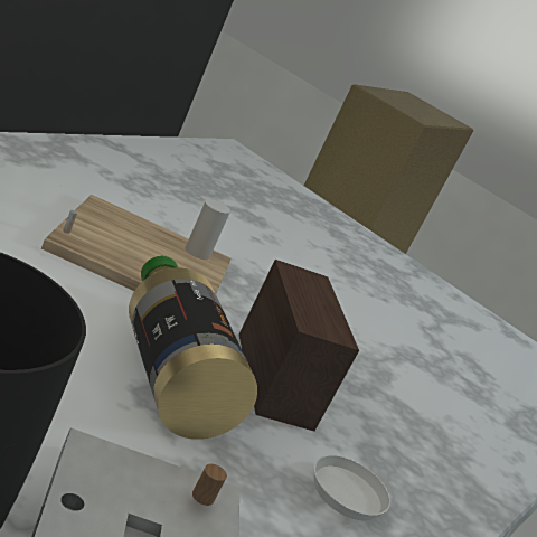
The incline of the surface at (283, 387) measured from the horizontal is 90 deg.
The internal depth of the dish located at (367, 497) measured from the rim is 0.3 in.
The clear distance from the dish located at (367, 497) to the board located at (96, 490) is 2.8 in.
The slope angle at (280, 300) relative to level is 90 deg.
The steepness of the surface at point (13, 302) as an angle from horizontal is 90 deg.
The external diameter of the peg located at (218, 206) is 1.0 in.
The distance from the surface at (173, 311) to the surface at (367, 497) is 7.1 in.
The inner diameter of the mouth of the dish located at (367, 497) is 2.1 in.
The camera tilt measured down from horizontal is 22 deg.
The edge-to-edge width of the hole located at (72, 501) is 0.5 in.
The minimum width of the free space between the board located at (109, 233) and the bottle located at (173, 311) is 0.7 in.
